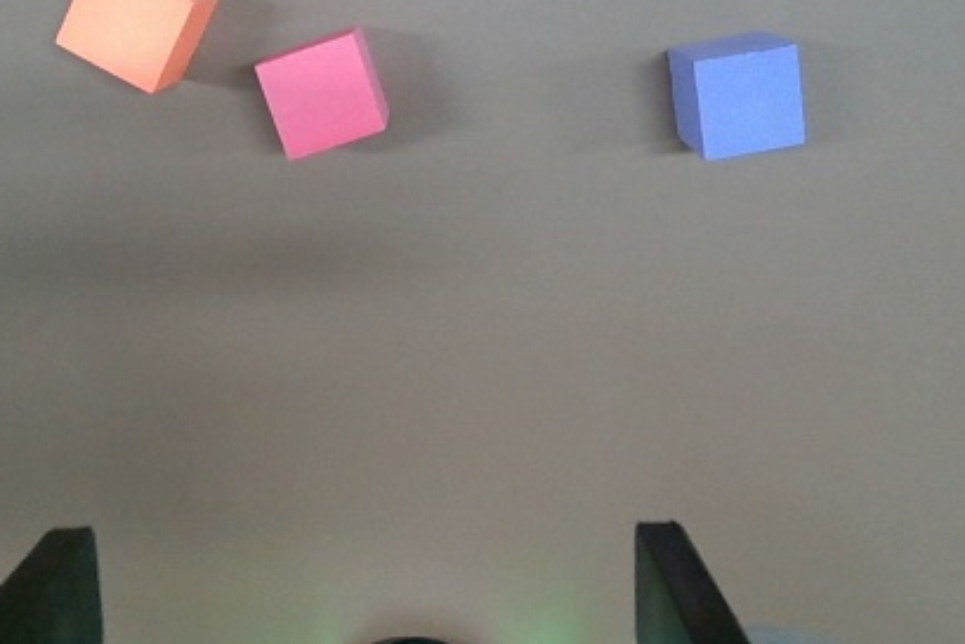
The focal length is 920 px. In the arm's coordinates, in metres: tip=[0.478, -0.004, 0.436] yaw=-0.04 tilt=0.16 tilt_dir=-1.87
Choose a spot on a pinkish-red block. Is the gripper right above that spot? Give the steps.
Pinkish-red block: pixel (322, 88)
Spot straight below the gripper: (434, 112)
Gap right in the image ≈ -0.062 m
Gap up in the image ≈ 0.025 m
Image right, in the arm's axes = (cos(yaw), sin(yaw)) = (cos(-0.04), sin(-0.04)) = (0.999, -0.040)
Image up, in the arm's axes = (-sin(yaw), cos(yaw)) = (0.040, 0.999)
Move = gap right × image right + gap up × image up = -0.062 × (0.999, -0.040) + 0.025 × (0.040, 0.999) = (-0.061, 0.027) m
Target = tip + move = (0.478, -0.004) + (-0.061, 0.027) = (0.417, 0.023) m
Length of the move = √((-0.061)² + 0.027²) = 0.067 m
Lined up (within 0.02 m)? 0.067 ≥ 0.02, so no
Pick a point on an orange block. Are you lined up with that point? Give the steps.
Orange block: pixel (138, 17)
Spot straight below the gripper: (434, 112)
Gap right in the image ≈ -0.164 m
Gap up in the image ≈ 0.067 m
Image right, in the arm's axes = (cos(yaw), sin(yaw)) = (cos(-0.04), sin(-0.04)) = (0.999, -0.040)
Image up, in the arm's axes = (-sin(yaw), cos(yaw)) = (0.040, 0.999)
Move = gap right × image right + gap up × image up = -0.164 × (0.999, -0.040) + 0.067 × (0.040, 0.999) = (-0.161, 0.073) m
Target = tip + move = (0.478, -0.004) + (-0.161, 0.073) = (0.317, 0.069) m
Length of the move = √((-0.161)² + 0.073²) = 0.177 m
Lined up (within 0.02 m)? 0.177 ≥ 0.02, so no
